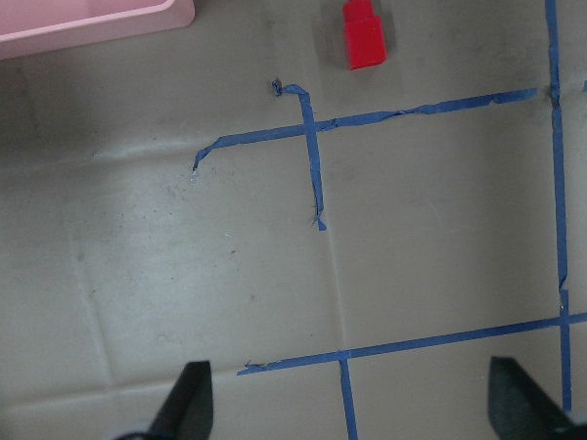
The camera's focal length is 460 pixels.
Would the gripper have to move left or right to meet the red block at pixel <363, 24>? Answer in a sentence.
The side of the gripper that the red block at pixel <363, 24> is on is the right.
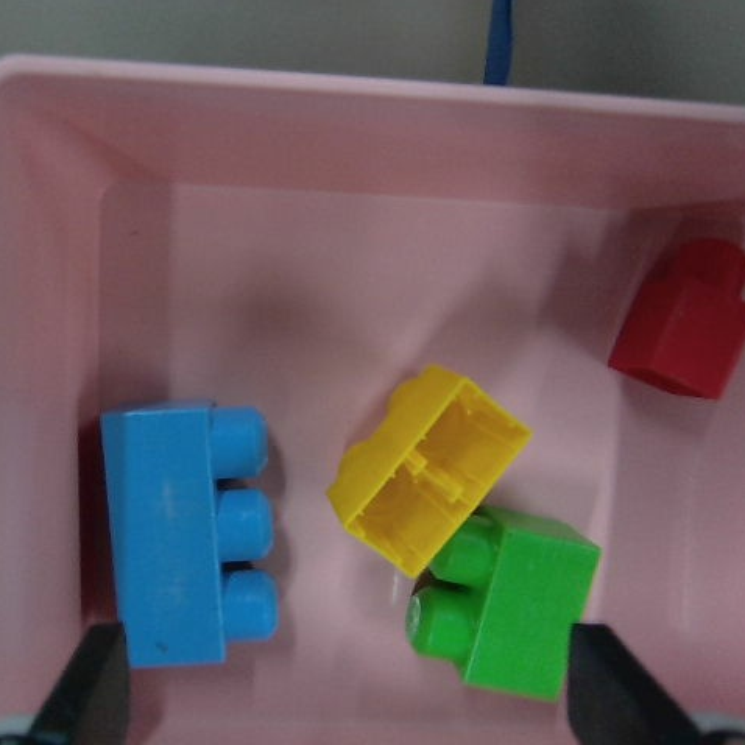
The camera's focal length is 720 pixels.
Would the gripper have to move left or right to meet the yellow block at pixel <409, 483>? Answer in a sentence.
The side of the gripper that the yellow block at pixel <409, 483> is on is the right.
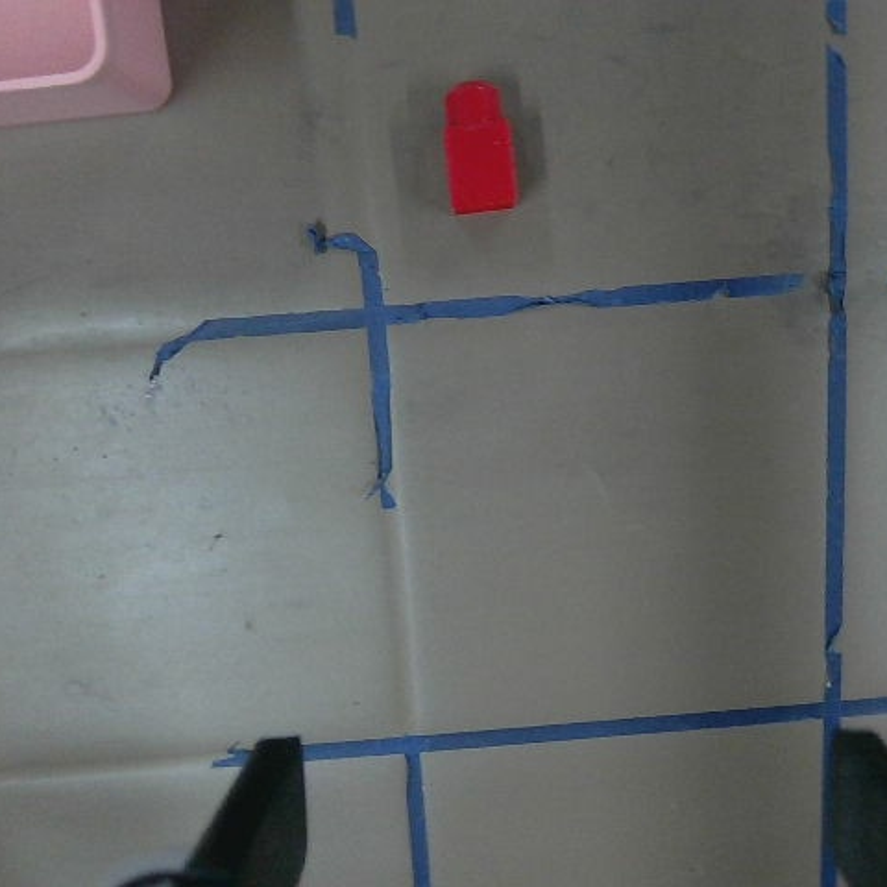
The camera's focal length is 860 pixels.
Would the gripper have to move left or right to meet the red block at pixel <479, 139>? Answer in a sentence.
The side of the gripper that the red block at pixel <479, 139> is on is the left.
